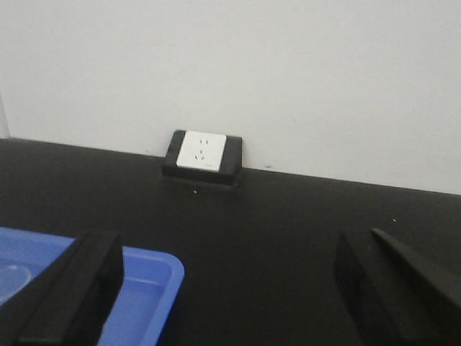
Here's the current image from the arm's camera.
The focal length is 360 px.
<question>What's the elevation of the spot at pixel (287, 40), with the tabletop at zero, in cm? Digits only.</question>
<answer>25.9</answer>
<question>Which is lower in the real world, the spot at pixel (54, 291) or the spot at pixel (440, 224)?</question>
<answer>spot at pixel (440, 224)</answer>
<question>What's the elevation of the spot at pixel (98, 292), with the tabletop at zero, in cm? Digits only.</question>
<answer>26.0</answer>
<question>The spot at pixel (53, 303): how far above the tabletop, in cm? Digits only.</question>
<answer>26.8</answer>
